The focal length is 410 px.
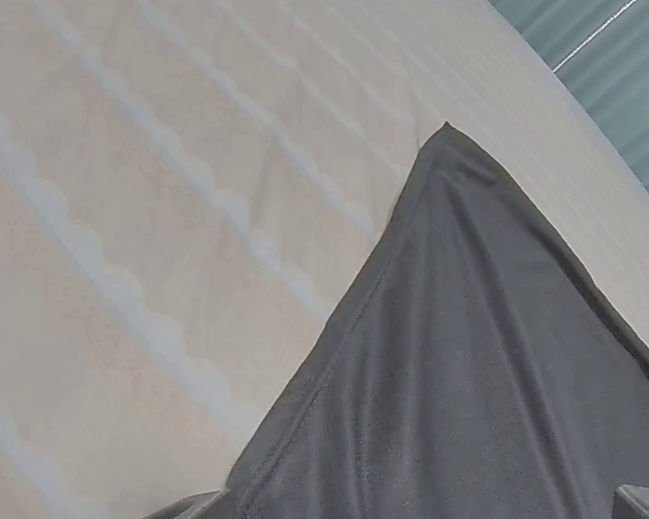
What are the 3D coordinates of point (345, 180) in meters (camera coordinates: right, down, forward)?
(0.014, -0.057, 0.299)

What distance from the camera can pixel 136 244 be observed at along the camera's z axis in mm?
200

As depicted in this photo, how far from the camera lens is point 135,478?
15.1cm

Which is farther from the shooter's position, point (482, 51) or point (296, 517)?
point (482, 51)

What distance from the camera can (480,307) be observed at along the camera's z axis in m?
0.285

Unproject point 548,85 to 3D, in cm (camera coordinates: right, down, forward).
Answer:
(56.1, -47.1, 93.7)

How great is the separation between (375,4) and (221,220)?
480 millimetres

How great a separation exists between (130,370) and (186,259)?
61 millimetres

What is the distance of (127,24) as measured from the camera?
273 millimetres

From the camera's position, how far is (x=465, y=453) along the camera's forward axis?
213 mm

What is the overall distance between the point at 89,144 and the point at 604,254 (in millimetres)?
606

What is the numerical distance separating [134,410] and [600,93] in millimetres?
1703

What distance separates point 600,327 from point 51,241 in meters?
0.472

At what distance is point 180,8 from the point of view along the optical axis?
1.024ft

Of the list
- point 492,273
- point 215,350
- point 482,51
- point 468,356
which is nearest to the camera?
point 215,350

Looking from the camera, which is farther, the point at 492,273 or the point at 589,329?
the point at 589,329

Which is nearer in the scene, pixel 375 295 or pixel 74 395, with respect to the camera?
pixel 74 395

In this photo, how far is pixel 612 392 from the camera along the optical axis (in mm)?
322

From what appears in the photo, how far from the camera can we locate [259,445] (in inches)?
6.97

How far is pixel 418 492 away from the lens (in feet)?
0.614

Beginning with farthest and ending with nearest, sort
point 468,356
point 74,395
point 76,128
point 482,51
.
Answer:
point 482,51 → point 468,356 → point 76,128 → point 74,395

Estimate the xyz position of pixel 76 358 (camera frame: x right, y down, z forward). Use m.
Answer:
(-0.105, 0.038, 0.163)

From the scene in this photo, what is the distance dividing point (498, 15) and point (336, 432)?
4.627 ft
